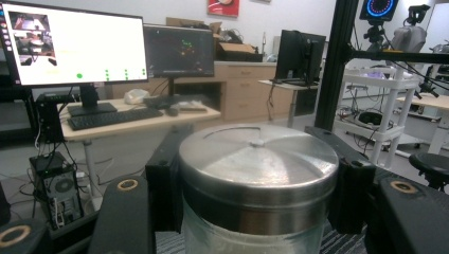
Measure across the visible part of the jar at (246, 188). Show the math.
Actual span: about 4.8 cm
Edge pixels: (182, 188), (334, 188)
Apparent span = 334 - 182 = 152 px
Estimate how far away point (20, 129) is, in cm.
229.0
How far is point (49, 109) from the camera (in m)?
2.150
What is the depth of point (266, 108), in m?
3.223
